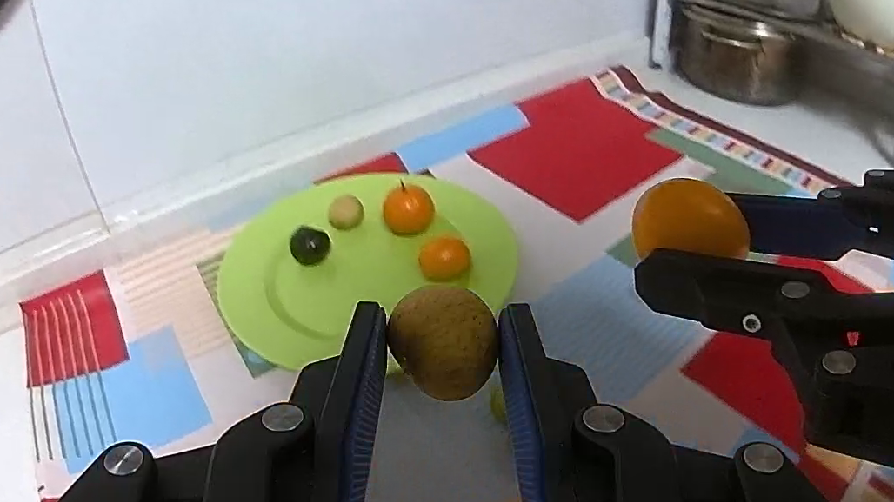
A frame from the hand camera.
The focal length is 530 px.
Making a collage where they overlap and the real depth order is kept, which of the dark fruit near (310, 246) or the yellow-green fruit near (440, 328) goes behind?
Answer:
the dark fruit
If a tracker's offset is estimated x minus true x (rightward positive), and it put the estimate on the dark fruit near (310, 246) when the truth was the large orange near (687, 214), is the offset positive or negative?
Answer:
negative
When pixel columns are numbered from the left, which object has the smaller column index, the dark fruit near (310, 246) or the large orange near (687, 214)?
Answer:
the dark fruit
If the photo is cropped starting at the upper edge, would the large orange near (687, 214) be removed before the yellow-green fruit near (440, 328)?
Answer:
yes
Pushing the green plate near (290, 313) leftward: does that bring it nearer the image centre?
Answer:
no
